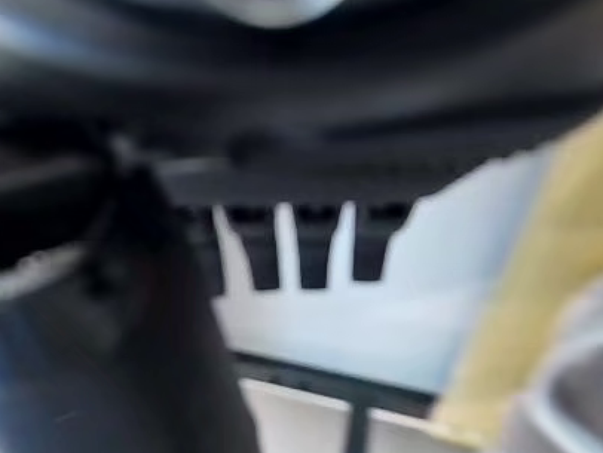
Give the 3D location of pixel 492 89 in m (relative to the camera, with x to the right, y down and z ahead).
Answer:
(0.021, -0.015, 0.052)

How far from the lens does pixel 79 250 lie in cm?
5.1

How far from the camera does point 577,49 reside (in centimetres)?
5.0

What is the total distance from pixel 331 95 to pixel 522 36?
0.020 metres

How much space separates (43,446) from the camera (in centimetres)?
5.4

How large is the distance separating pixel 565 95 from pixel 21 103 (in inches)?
2.42

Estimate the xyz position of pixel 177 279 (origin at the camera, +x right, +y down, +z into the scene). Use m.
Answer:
(-0.017, 0.007, 0.060)

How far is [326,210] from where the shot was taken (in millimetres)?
127

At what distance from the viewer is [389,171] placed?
69 millimetres

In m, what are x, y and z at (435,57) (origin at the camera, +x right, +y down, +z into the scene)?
(0.014, -0.017, 0.049)

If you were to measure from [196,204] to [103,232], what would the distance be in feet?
0.095

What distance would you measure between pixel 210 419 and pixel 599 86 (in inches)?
2.61

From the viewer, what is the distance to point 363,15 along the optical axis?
4.8 cm

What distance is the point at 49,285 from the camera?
0.163ft

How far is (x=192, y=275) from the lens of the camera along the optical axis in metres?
0.062

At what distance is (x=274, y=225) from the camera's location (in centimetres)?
12.5

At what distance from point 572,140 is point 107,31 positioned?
0.281m
